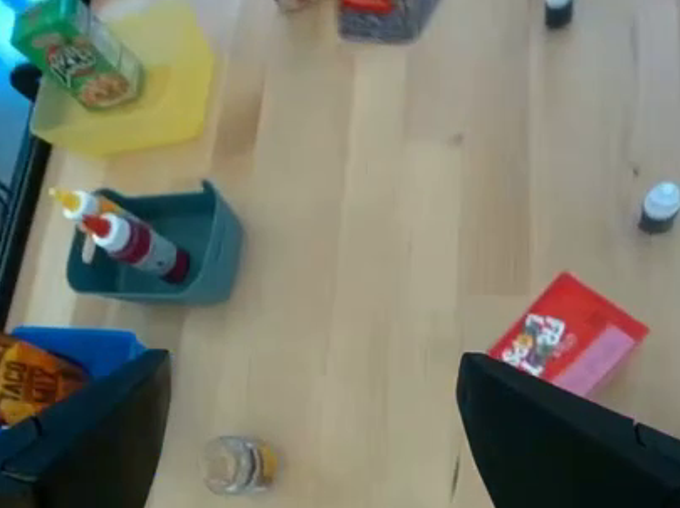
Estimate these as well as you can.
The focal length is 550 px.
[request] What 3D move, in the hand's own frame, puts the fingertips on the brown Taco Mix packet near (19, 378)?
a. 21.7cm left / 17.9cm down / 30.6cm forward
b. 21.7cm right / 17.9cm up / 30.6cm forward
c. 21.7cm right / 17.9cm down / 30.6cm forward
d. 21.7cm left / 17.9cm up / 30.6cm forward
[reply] a
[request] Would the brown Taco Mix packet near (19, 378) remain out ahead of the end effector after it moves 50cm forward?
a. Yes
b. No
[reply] b
